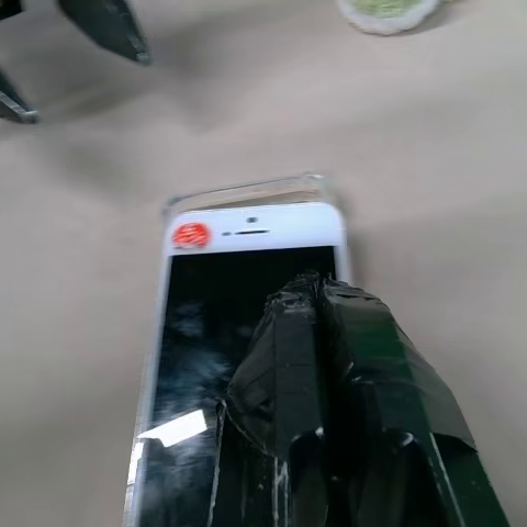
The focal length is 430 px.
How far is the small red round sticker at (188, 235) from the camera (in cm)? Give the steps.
Actual span ≈ 1.2 cm
Endpoints: (172, 235), (209, 235)
Span in the image = 209 − 172 = 37 px
Distance = focal length × actual span ÷ span in the image = 430 × 1.2 ÷ 37 = 13.9 cm
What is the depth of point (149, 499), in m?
0.108
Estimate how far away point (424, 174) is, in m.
0.149
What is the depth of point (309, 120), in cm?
16.8
